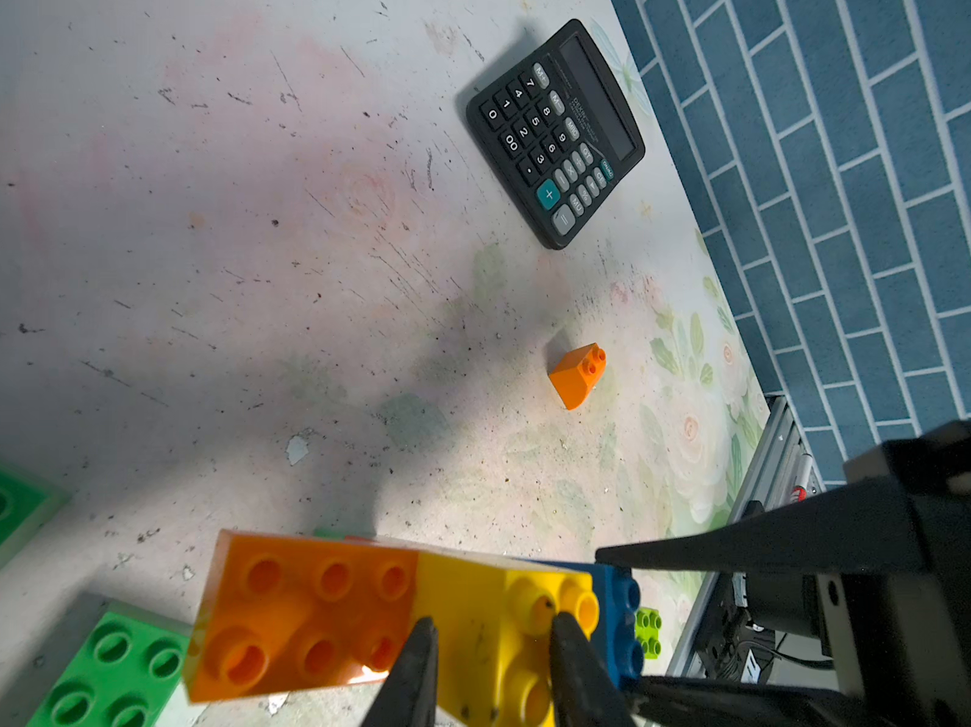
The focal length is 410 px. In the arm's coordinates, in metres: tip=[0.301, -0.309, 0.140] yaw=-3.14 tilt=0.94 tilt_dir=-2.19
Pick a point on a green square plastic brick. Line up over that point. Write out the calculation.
Green square plastic brick: pixel (119, 679)
Spot straight below the gripper: (493, 620)
Error right in the picture ≈ -0.068 m
Error up in the picture ≈ -0.027 m
Picture right, in the arm's axes = (cos(yaw), sin(yaw)) = (cos(-3.14), sin(-3.14)) = (-1.000, -0.002)
Picture up, in the arm's axes = (-sin(yaw), cos(yaw)) = (0.002, -1.000)
Move = error right × picture right + error up × picture up = -0.068 × (-1.000, -0.002) + (-0.027) × (0.002, -1.000) = (0.068, 0.027) m
Goal = tip + move = (0.301, -0.309) + (0.068, 0.027) = (0.369, -0.282) m
Length of the move = √(0.068² + 0.027²) = 0.073 m
Lined up before moving (within 0.02 m)? 0.073 ≥ 0.02, so no
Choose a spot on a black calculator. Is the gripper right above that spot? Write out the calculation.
Black calculator: pixel (553, 126)
Spot straight below the gripper: (493, 620)
Error right in the picture ≈ 0.137 m
Error up in the picture ≈ 0.292 m
Picture right, in the arm's axes = (cos(yaw), sin(yaw)) = (cos(-3.14), sin(-3.14)) = (-1.000, -0.002)
Picture up, in the arm's axes = (-sin(yaw), cos(yaw)) = (0.002, -1.000)
Move = error right × picture right + error up × picture up = 0.137 × (-1.000, -0.002) + 0.292 × (0.002, -1.000) = (-0.136, -0.292) m
Goal = tip + move = (0.301, -0.309) + (-0.136, -0.292) = (0.165, -0.601) m
Length of the move = √((-0.136)² + (-0.292)²) = 0.322 m
Lined up (within 0.02 m)? 0.322 ≥ 0.02, so no
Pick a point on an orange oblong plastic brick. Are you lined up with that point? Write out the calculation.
Orange oblong plastic brick: pixel (578, 372)
Spot straight below the gripper: (493, 620)
Error right in the picture ≈ 0.156 m
Error up in the picture ≈ 0.107 m
Picture right, in the arm's axes = (cos(yaw), sin(yaw)) = (cos(-3.14), sin(-3.14)) = (-1.000, -0.002)
Picture up, in the arm's axes = (-sin(yaw), cos(yaw)) = (0.002, -1.000)
Move = error right × picture right + error up × picture up = 0.156 × (-1.000, -0.002) + 0.107 × (0.002, -1.000) = (-0.156, -0.107) m
Goal = tip + move = (0.301, -0.309) + (-0.156, -0.107) = (0.145, -0.416) m
Length of the move = √((-0.156)² + (-0.107)²) = 0.189 m
Lined up (within 0.02 m)? 0.189 ≥ 0.02, so no
